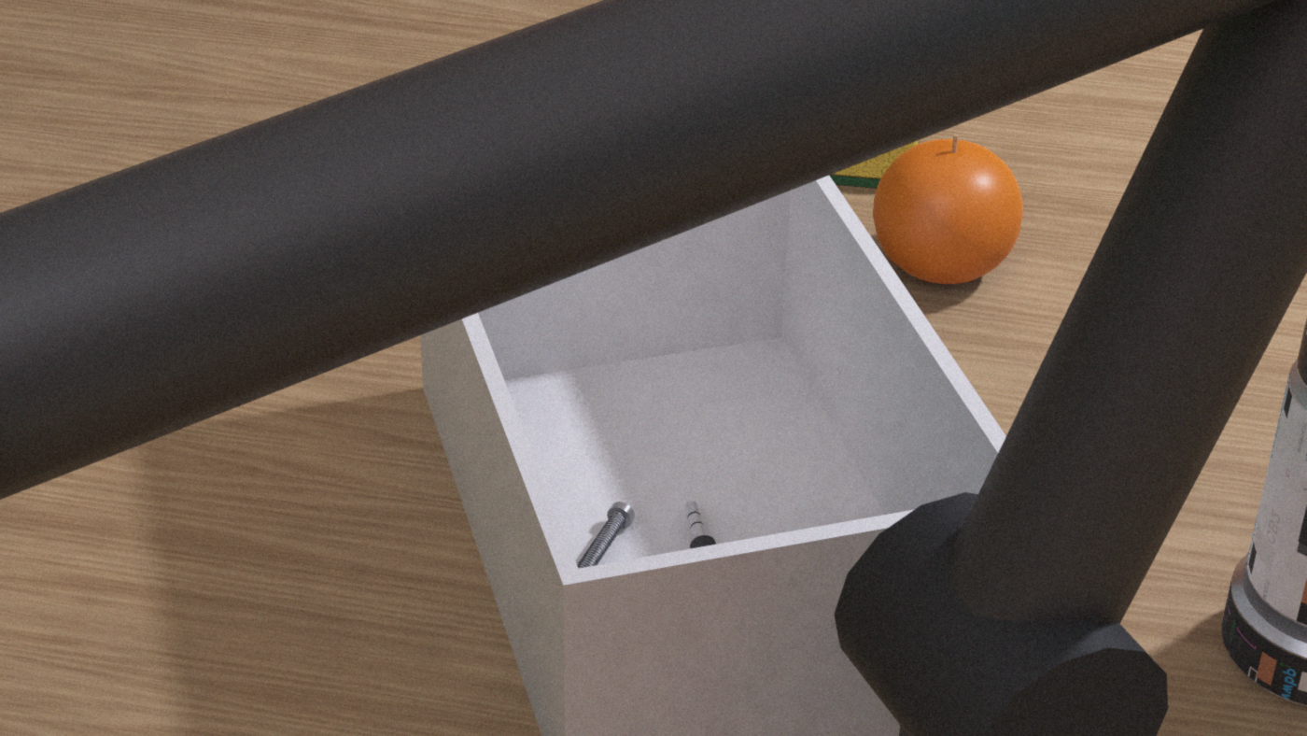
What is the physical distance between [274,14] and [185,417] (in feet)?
3.27

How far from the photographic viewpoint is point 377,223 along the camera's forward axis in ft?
1.71

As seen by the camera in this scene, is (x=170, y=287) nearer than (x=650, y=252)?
Yes

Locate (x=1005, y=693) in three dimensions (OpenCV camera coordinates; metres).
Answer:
(0.115, 0.106, 0.722)

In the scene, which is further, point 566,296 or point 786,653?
point 566,296

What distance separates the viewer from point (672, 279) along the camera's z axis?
1139mm

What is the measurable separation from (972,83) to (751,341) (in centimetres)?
60.1

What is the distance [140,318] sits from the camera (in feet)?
1.65

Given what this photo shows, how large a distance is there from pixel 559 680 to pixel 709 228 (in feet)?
1.05

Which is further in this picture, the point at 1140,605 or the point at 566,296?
the point at 566,296

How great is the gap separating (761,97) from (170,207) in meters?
0.15

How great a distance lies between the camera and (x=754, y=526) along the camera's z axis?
3.454ft

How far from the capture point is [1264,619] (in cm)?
95.7

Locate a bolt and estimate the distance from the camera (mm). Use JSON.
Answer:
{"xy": [608, 533], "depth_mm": 1032}

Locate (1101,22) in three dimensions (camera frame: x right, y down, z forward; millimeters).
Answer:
(118, -91, 587)

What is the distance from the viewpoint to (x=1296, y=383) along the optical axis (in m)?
0.91

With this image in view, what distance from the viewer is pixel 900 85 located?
1.860ft

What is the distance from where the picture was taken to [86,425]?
0.51 metres
